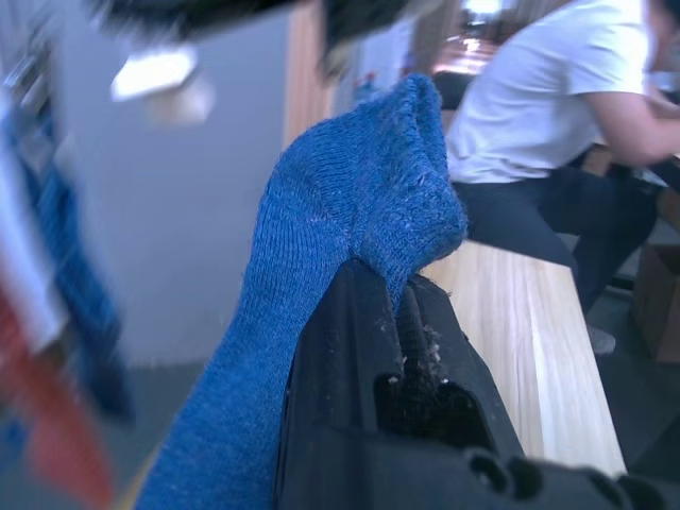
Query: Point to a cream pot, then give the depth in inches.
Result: no cream pot visible
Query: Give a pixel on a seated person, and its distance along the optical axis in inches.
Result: [553, 96], 33in
